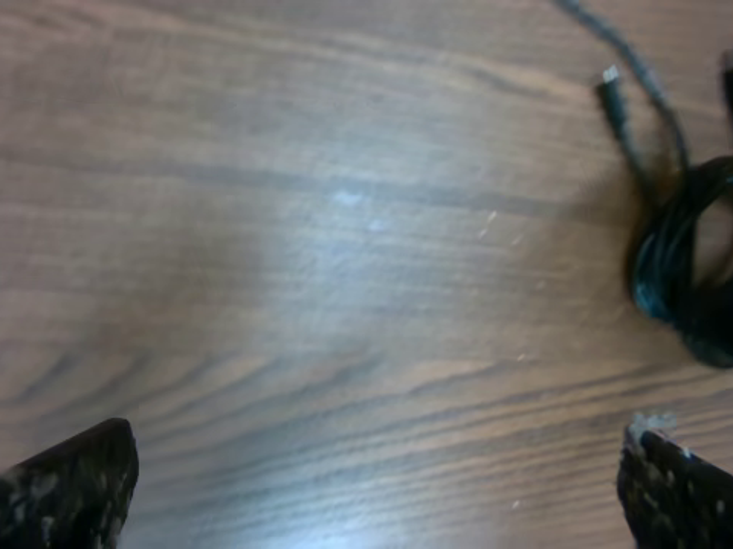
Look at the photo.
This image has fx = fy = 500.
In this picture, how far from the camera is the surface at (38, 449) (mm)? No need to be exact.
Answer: Roughly 225 millimetres from the viewpoint.
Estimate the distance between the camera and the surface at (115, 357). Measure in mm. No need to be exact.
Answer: Somewhere near 231 millimetres.
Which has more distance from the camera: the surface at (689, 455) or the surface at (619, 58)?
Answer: I think the surface at (619, 58).
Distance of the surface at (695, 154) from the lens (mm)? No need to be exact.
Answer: 297 millimetres from the camera.
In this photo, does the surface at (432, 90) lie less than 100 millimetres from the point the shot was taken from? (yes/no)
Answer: No
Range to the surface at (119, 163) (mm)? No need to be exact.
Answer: 230 millimetres from the camera.
